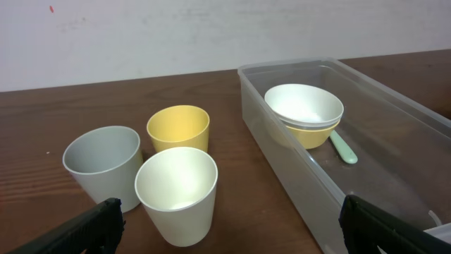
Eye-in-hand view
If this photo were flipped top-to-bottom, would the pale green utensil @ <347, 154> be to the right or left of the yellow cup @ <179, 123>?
Right.

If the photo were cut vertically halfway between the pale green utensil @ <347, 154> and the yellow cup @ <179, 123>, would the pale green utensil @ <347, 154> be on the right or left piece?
Right.

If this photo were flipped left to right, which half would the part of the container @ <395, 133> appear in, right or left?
Left.

